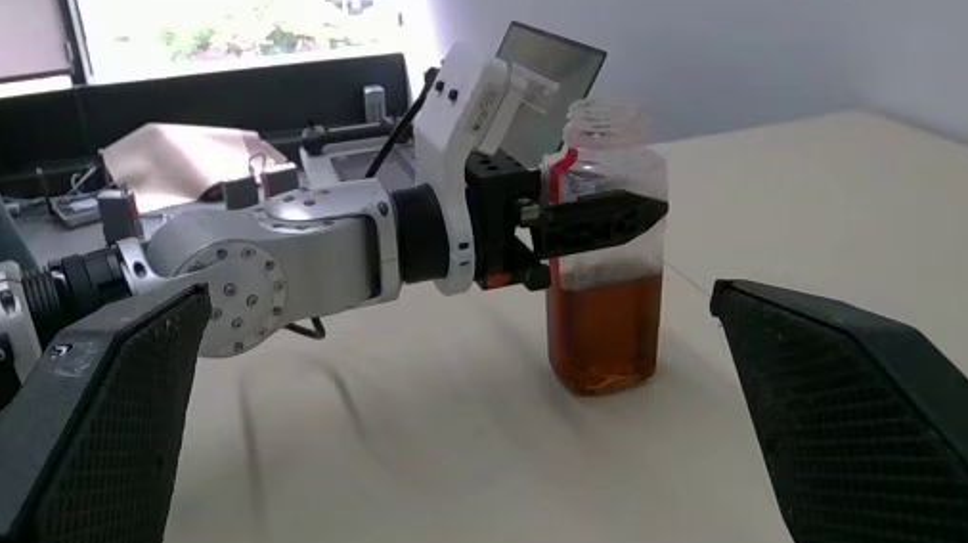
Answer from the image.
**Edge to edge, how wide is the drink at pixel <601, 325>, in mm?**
Roughly 58 mm.

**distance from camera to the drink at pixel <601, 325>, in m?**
I'd estimate 0.399 m.

